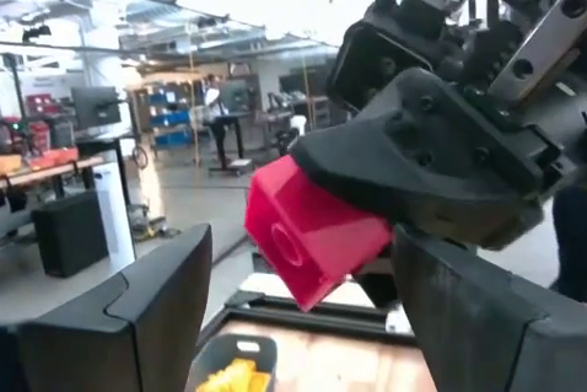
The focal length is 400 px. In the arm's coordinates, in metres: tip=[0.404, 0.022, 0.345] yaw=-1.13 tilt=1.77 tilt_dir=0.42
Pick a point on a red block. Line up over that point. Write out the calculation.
Red block: at (311, 239)
Going straight down, the gripper lands at: (307, 243)
Error right in the picture ≈ 0.000 m
Error up in the picture ≈ -0.001 m
Picture right, in the arm's axes = (cos(yaw), sin(yaw)) = (cos(-1.13), sin(-1.13)) = (0.427, -0.904)
Picture up, in the arm's axes = (-sin(yaw), cos(yaw)) = (0.904, 0.427)
Move = error right × picture right + error up × picture up = 0.000 × (0.427, -0.904) + (-0.001) × (0.904, 0.427) = (-0.001, 0.000) m
New position = tip + move = (0.404, 0.022) + (-0.001, 0.000) = (0.403, 0.022) m
Distance to move = √((-0.001)² + 0.000²) = 0.001 m
Lined up before moving (within 0.02 m)? 0.001 < 0.02, so yes
